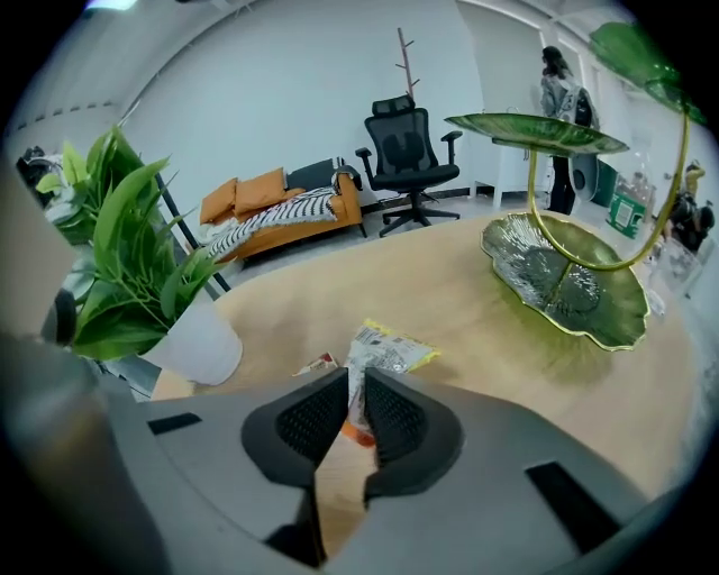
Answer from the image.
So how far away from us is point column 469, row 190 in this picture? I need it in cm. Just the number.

161

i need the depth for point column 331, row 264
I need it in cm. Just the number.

29

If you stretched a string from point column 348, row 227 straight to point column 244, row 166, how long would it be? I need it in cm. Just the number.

131

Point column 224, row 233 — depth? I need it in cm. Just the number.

140

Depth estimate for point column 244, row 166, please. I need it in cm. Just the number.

136

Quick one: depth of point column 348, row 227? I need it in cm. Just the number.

161

